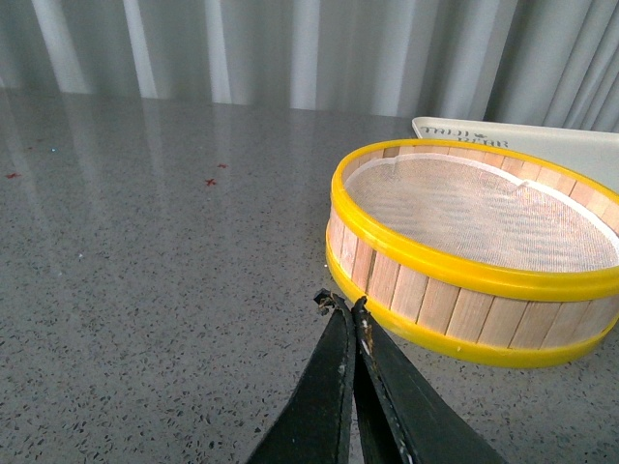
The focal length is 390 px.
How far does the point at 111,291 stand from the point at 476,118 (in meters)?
0.671

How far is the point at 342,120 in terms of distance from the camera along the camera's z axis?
688mm

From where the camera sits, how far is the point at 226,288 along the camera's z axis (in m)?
0.273

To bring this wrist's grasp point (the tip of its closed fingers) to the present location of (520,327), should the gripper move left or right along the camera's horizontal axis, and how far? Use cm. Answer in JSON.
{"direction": "right", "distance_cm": 10.9}

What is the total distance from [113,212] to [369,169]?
241 mm

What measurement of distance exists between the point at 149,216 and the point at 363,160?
20.1 centimetres

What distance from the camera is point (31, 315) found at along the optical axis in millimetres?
241

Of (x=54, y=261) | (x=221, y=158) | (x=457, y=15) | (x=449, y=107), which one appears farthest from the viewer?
(x=449, y=107)

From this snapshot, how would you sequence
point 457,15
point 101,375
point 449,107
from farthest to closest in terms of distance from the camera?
point 449,107 → point 457,15 → point 101,375

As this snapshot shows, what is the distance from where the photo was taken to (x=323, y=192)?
0.417 m

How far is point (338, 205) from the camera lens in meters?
0.262

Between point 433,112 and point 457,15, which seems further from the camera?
point 433,112

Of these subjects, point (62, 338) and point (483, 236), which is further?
point (483, 236)

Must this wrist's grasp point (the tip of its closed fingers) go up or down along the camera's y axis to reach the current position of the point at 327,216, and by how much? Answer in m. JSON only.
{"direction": "up", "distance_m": 0.042}

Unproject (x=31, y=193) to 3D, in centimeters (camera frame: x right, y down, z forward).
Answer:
(-27.7, -4.4, 38.1)

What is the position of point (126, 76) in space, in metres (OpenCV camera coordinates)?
(-0.345, -0.304, 0.722)

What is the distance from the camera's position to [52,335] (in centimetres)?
22.8

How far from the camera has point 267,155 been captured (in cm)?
50.6

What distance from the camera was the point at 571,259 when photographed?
27.9 cm

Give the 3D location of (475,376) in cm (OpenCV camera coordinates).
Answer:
(9.6, 8.0, 22.0)

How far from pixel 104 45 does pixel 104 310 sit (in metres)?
0.650

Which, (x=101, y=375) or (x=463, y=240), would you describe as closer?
(x=101, y=375)

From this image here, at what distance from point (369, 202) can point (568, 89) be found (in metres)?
0.551

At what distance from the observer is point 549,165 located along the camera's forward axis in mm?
338

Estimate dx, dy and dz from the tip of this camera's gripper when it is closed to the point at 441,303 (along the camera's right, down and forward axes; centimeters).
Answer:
(6.6, 1.6, 11.6)

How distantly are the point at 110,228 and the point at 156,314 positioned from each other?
0.128m

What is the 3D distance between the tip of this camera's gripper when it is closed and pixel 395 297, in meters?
0.140
